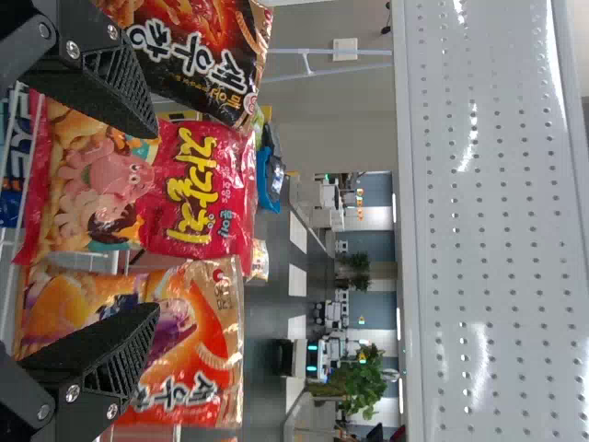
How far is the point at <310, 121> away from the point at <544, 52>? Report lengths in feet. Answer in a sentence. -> The actual distance between the point at <310, 121> and the point at <544, 52> is close to 4.5 ft.
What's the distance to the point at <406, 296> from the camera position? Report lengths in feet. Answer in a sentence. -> The picture puts the point at <406, 296> at a depth of 1.2 ft.
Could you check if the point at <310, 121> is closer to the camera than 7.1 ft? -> Yep
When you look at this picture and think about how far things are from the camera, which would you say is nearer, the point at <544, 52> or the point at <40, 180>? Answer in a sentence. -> Weighing the point at <544, 52> against the point at <40, 180> for camera distance, the nearer is the point at <40, 180>.
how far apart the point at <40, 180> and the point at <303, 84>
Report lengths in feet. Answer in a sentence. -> The vector from the point at <40, 180> to the point at <303, 84> has a length of 5.1 ft.
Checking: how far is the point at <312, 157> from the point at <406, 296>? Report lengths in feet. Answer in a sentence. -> The vector from the point at <312, 157> to the point at <406, 296> has a length of 5.9 ft.
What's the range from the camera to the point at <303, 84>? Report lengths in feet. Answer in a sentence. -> The estimated depth of the point at <303, 84> from the camera is 5.7 ft.
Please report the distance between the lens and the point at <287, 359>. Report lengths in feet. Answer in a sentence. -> The camera sees the point at <287, 359> at a depth of 16.0 ft.
